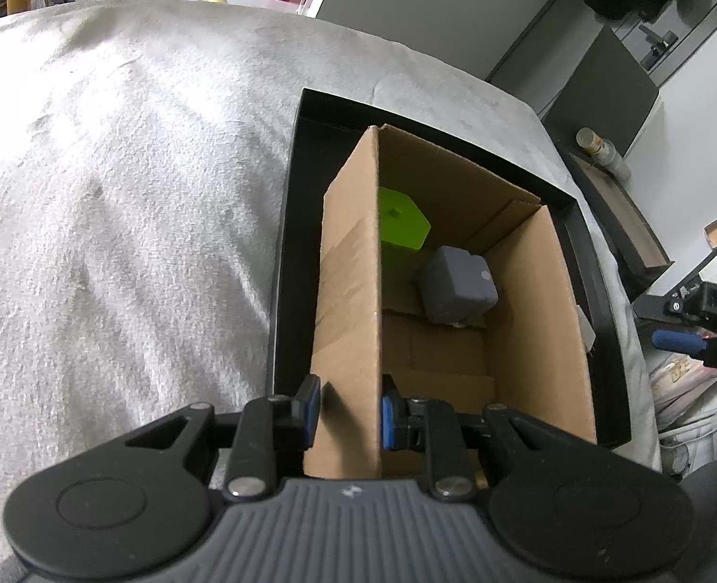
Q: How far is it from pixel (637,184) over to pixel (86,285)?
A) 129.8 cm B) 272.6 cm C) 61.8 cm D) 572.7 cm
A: A
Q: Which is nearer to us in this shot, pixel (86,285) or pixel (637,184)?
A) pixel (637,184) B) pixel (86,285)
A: B
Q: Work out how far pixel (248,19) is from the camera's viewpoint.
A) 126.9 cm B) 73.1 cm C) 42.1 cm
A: C
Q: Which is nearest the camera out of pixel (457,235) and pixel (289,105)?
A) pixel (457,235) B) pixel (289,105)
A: A
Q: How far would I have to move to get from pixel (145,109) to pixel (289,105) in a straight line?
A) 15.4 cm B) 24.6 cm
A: A
